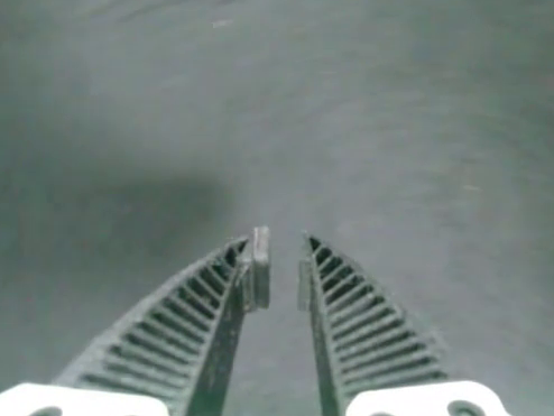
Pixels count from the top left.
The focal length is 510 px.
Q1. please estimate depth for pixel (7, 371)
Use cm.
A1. 18.2 centimetres or so.

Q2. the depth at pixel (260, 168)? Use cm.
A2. I'd estimate 16.4 centimetres.

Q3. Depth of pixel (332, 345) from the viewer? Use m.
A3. It's 0.091 metres away.

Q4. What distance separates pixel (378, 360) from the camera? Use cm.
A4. 8.8 centimetres or so.

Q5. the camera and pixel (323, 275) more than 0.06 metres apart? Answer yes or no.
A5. Yes.

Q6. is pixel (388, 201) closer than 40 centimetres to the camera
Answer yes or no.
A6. Yes.

